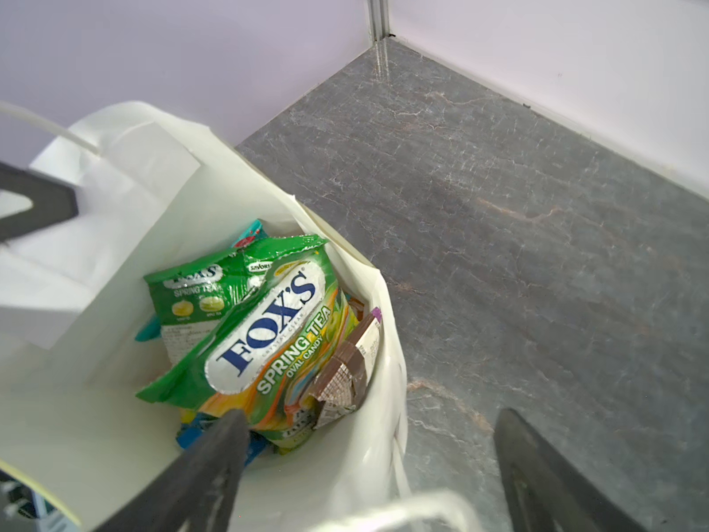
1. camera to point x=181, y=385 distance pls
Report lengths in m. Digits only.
0.192
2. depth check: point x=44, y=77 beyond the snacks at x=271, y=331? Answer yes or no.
yes
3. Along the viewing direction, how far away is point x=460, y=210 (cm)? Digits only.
42.6
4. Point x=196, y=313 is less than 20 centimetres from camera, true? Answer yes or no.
no
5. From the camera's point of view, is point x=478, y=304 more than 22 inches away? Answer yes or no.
no
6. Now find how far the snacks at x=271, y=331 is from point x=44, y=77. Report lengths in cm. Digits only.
47.2
